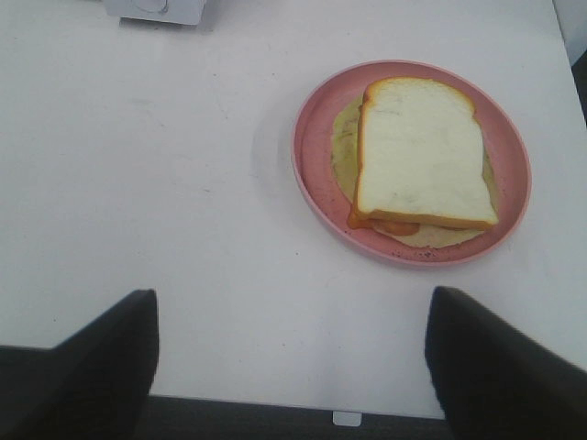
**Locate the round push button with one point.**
There isn't a round push button in this view.

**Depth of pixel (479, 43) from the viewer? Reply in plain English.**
510 mm, roughly.

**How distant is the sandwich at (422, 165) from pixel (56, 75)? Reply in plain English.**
About 354 mm, straight-line.

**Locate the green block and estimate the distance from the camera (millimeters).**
No green block in view, so I can't say.

